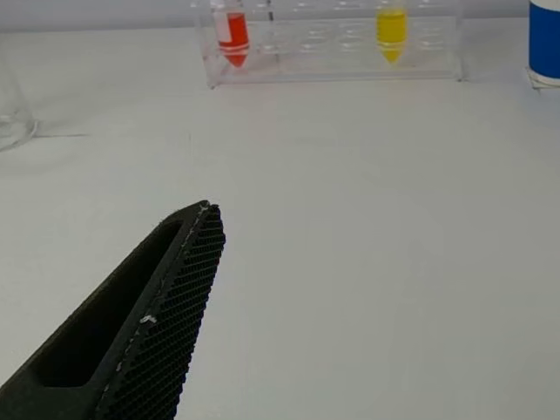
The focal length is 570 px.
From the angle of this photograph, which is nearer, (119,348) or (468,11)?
(119,348)

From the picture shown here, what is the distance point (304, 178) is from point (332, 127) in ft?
0.25

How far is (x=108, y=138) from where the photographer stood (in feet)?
1.62

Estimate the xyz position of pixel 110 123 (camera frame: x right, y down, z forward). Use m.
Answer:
(-0.138, -0.072, 0.516)

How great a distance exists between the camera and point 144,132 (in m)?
0.50

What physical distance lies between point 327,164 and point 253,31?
1.001 ft

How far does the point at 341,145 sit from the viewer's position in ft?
1.43

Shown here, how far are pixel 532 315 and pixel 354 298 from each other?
0.09m

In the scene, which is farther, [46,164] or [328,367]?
[46,164]

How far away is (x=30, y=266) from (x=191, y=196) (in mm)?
103

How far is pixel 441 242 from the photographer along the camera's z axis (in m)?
0.33

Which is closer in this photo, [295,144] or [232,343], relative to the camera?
[232,343]

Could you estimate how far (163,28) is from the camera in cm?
73.2

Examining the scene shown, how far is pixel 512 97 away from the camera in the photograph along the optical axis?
466 mm

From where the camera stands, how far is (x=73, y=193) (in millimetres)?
431

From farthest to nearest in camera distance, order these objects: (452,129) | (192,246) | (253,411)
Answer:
(452,129), (253,411), (192,246)

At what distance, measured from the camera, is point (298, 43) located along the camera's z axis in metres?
0.62

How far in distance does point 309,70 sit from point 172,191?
0.21 metres

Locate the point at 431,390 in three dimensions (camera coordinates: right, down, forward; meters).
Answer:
(0.067, 0.081, 0.243)

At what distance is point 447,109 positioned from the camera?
0.46m

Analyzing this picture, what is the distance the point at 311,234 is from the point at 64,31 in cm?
52.6

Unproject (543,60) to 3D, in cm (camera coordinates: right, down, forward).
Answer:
(22.8, -13.1, 46.4)

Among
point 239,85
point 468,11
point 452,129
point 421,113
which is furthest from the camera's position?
point 468,11
